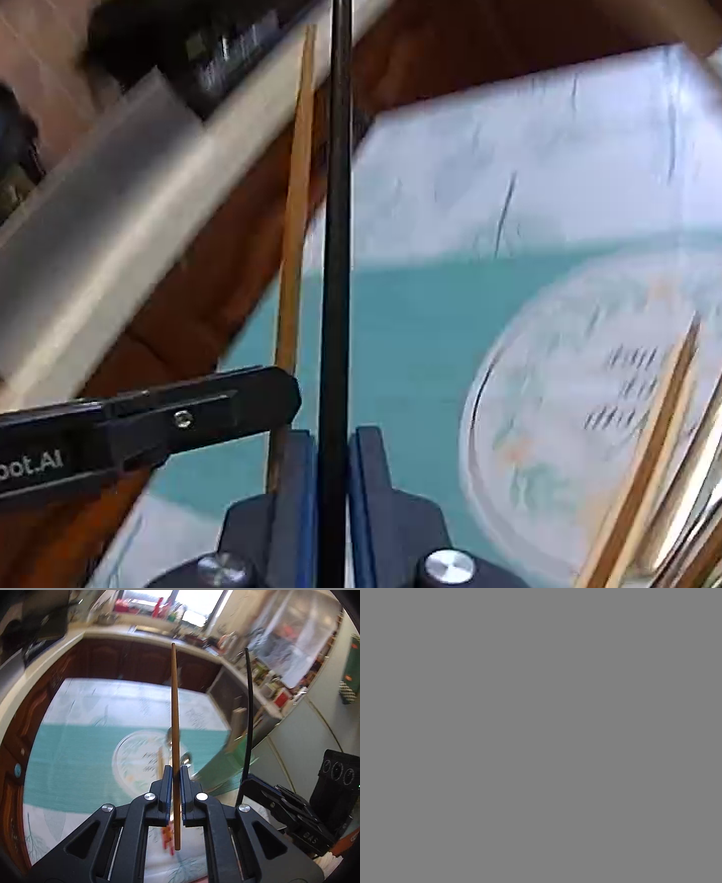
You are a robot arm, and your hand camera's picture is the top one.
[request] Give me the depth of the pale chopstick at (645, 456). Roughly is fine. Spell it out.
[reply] twenty-six centimetres
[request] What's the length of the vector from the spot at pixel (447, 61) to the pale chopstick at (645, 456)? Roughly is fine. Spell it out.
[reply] eighty-seven centimetres
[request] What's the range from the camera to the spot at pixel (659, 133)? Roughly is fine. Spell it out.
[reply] forty-two centimetres
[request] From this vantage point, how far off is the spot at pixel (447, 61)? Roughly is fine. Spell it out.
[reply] ninety-nine centimetres
